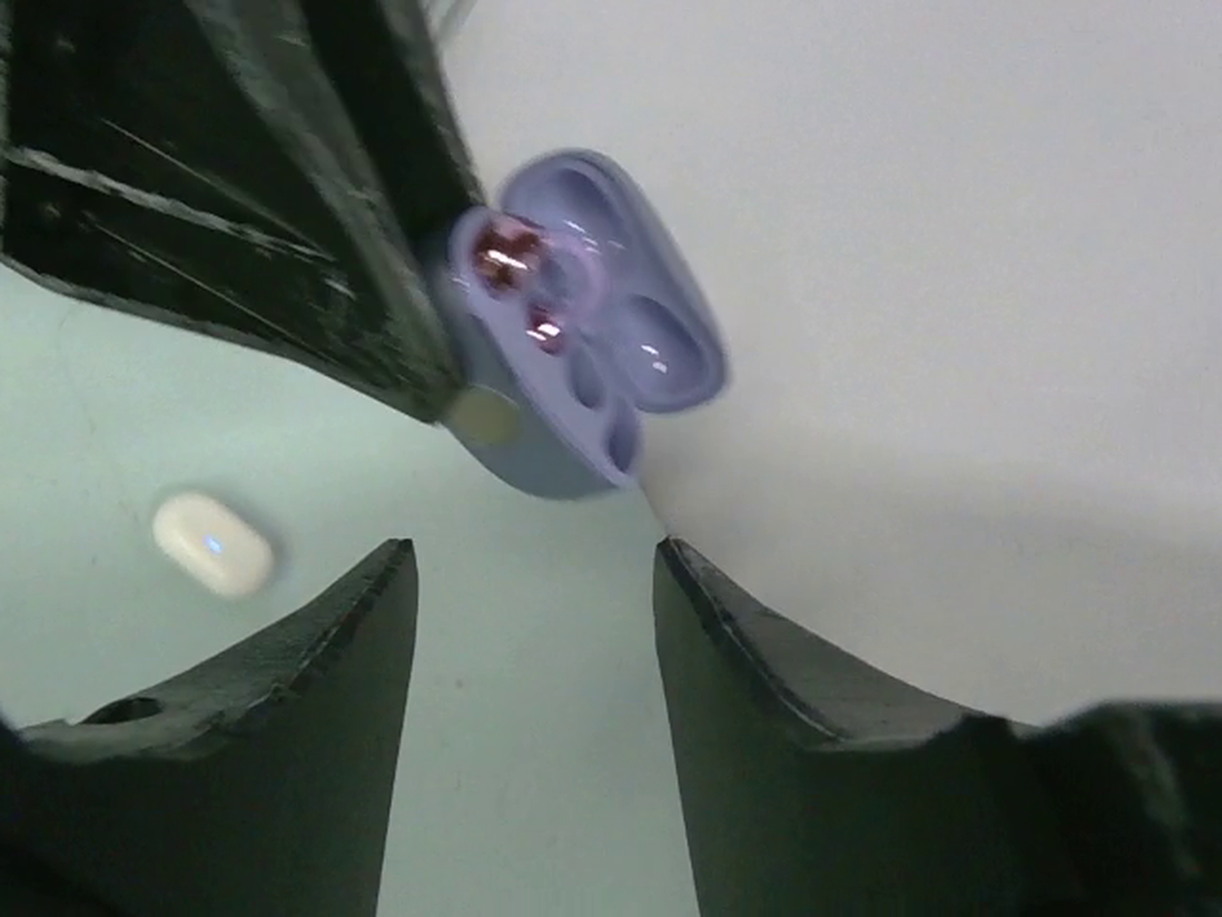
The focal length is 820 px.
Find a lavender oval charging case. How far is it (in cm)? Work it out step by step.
Position in the image: (568, 291)
Opposite edges: (448, 428), (675, 247)
Apparent size = sqrt((675 - 448)^2 + (428 - 247)^2) = 290 px
Real size: about 5.6 cm
Depth = focal length * real size / apparent size = 820 * 5.6 / 290 = 15.8 cm
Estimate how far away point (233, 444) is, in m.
0.49
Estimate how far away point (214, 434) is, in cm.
48.8
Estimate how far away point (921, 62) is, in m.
0.51
